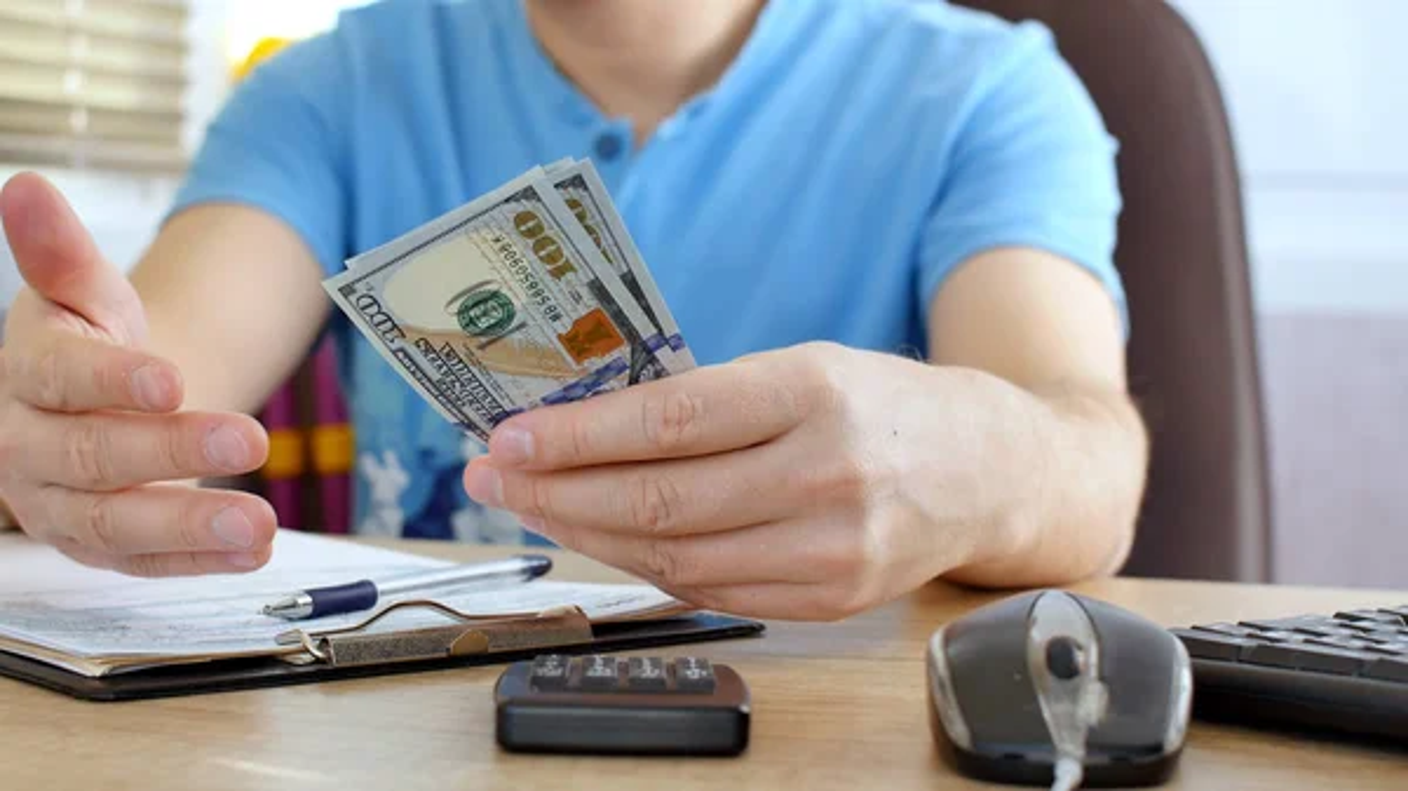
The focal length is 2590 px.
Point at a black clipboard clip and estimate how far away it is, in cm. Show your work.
Position in the image: (440, 637)
Edges: (275, 641), (590, 625)
Size in pixels = √((590 − 275)² + (641 − 625)²) = 315 px
True size ≈ 9.9 cm
Depth = focal length × true size ÷ size in pixels = 2590 × 9.9 ÷ 315 = 81.4 cm
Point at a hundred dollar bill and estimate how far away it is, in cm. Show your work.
Position in the image: (501, 308)
Edges: (325, 282), (662, 336)
Size in pixels = √((662 − 325)² + (336 − 282)²) = 341 px
True size ≈ 10.6 cm
Depth = focal length × true size ÷ size in pixels = 2590 × 10.6 ÷ 341 = 80.5 cm
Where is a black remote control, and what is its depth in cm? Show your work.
Position in the image: (623, 707)
Edges: (496, 702), (747, 710)
Size in pixels = √((747 − 496)² + (710 − 702)²) = 251 px
True size ≈ 6.9 cm
Depth = focal length × true size ÷ size in pixels = 2590 × 6.9 ÷ 251 = 71.2 cm
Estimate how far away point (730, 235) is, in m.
1.345
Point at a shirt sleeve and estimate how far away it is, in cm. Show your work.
Position in the image: (1026, 172)
Edges: (925, 315), (1047, 31)
Size in pixels = √((1047 − 925)² + (315 − 31)²) = 309 px
True size ≈ 15.4 cm
Depth = focal length × true size ÷ size in pixels = 2590 × 15.4 ÷ 309 = 129.1 cm
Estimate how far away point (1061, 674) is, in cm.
69.1
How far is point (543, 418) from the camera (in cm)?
81.4
